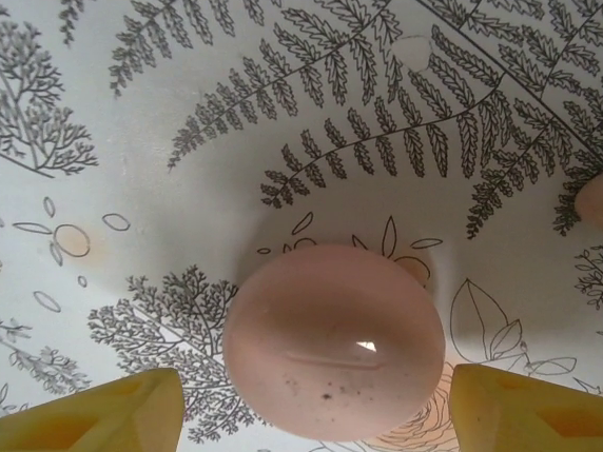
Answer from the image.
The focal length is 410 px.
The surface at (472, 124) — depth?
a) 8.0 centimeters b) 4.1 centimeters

a

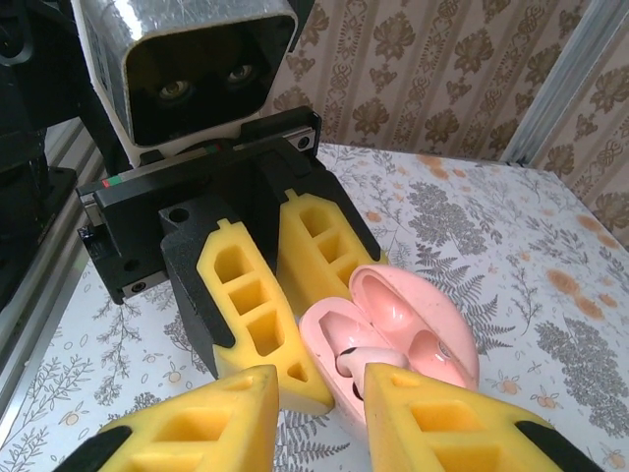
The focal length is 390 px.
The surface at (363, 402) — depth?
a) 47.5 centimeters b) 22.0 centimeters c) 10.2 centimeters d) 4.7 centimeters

c

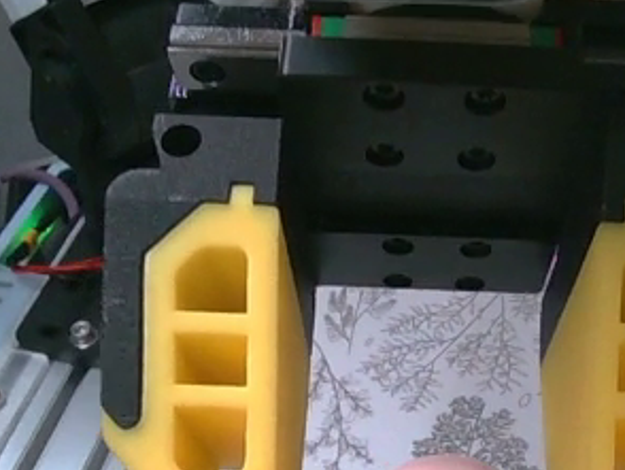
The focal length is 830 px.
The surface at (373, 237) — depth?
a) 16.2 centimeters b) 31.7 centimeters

a

